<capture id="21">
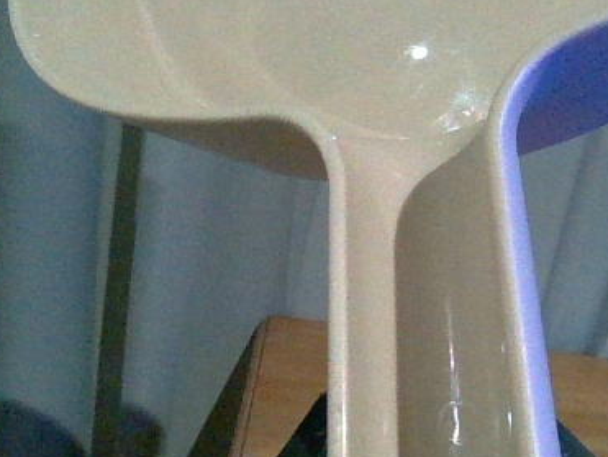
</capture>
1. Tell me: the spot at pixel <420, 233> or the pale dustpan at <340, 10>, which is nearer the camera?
spot at pixel <420, 233>
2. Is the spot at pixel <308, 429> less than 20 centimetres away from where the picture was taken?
Yes.
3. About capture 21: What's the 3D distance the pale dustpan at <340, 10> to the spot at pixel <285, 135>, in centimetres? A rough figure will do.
10
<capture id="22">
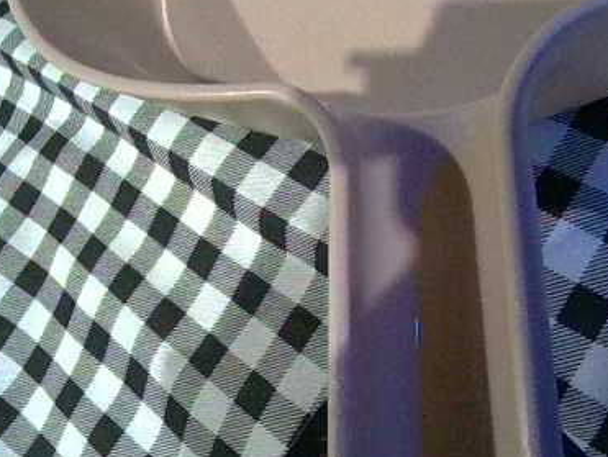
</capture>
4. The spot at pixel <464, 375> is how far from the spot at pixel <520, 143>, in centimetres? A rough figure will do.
3
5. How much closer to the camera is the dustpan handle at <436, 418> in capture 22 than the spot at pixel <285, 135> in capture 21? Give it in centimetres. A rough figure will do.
2
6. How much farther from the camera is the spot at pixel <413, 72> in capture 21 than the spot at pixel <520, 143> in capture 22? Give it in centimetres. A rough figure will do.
10
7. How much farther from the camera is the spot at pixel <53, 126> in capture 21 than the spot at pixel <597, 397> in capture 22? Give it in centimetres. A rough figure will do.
50
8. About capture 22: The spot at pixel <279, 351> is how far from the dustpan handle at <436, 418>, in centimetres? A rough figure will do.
9
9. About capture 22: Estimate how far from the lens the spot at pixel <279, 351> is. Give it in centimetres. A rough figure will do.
17
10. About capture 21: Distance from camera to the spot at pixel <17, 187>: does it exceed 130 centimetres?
No.
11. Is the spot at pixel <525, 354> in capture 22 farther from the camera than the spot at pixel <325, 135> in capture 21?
No.
